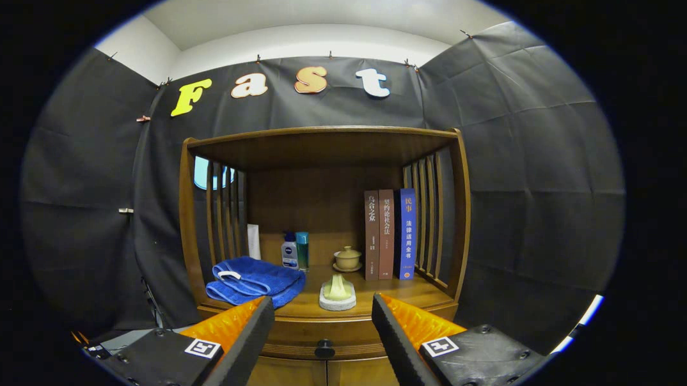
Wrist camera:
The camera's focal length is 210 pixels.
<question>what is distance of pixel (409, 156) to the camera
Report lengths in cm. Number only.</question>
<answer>54.4</answer>
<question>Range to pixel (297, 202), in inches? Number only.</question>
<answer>26.4</answer>
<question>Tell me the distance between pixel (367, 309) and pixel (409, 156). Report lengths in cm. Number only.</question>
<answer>43.9</answer>
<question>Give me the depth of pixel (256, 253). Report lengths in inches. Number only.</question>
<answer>22.4</answer>
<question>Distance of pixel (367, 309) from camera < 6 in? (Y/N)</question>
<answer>N</answer>
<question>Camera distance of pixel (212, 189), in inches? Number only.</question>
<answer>16.9</answer>
